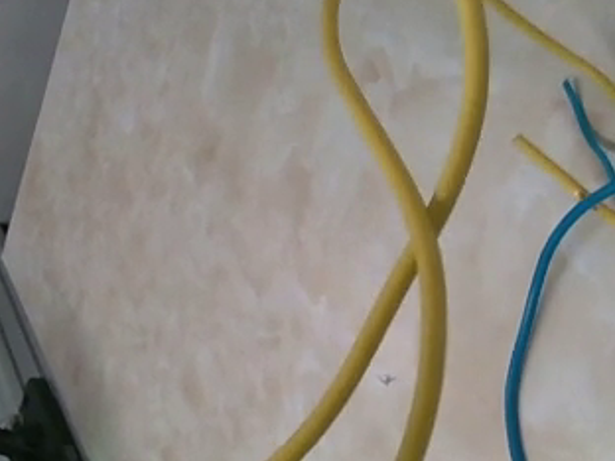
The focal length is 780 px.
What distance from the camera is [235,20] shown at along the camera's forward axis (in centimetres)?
36.9

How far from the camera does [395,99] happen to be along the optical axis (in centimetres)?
27.0

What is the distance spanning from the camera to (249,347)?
0.32m

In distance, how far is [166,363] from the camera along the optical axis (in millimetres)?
376

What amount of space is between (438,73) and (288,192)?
0.277 feet

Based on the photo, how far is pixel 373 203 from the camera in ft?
0.89

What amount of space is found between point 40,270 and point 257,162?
0.898ft

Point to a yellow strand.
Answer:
(436,209)

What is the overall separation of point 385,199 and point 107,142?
26.2cm

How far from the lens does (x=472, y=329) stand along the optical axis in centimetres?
22.7

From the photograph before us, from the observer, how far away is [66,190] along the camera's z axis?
20.69 inches

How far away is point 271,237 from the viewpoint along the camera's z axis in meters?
0.32

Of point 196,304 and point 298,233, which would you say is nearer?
point 298,233

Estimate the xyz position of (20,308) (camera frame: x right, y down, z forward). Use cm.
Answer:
(-21.4, 5.8, 57.5)

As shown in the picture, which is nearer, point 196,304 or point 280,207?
point 280,207

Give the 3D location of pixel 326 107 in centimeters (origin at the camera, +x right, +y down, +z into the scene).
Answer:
(0.7, -4.7, 30.2)

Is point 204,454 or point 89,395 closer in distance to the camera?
point 204,454

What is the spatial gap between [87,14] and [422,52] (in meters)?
0.34
